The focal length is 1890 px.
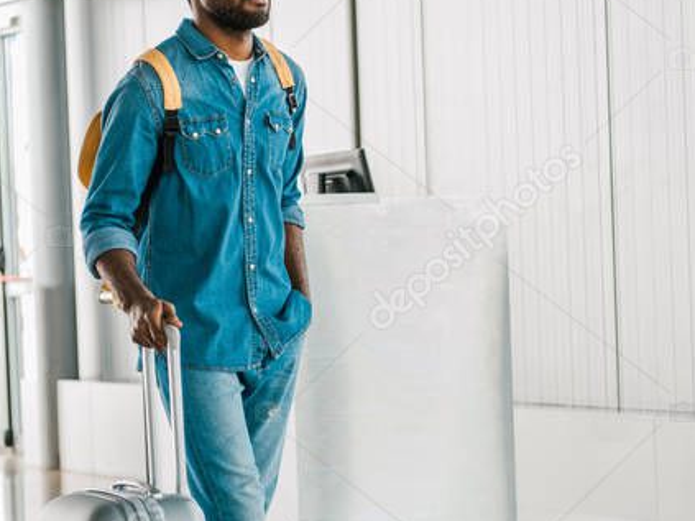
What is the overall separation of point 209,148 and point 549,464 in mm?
3716

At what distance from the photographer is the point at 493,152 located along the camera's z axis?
282 inches

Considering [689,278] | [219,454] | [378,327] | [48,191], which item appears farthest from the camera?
[48,191]

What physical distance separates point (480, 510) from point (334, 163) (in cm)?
109

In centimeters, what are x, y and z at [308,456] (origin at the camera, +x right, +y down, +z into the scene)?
(-11, 52, 504)

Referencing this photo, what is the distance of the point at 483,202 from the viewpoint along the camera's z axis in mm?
5189

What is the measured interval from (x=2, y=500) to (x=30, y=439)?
65.0 inches

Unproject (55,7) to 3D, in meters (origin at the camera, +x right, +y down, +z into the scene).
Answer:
(-1.54, -1.33, 10.05)

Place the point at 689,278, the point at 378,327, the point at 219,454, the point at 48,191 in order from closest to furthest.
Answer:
the point at 219,454 → the point at 378,327 → the point at 689,278 → the point at 48,191

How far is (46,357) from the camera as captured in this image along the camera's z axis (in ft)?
32.7

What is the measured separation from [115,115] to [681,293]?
3422 millimetres

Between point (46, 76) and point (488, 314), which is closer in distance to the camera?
point (488, 314)

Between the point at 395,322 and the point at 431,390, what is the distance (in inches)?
8.9

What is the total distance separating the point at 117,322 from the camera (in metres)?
9.67

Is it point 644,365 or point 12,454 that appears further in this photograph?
point 12,454

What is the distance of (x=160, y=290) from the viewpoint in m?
3.31

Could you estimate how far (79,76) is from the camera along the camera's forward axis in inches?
388

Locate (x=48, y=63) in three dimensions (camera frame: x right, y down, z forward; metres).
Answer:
(-1.57, -1.04, 10.01)

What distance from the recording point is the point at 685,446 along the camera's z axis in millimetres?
6195

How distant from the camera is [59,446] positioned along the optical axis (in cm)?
987

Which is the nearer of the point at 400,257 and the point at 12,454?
the point at 400,257

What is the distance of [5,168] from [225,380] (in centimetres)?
799

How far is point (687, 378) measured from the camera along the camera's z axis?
6.30 meters
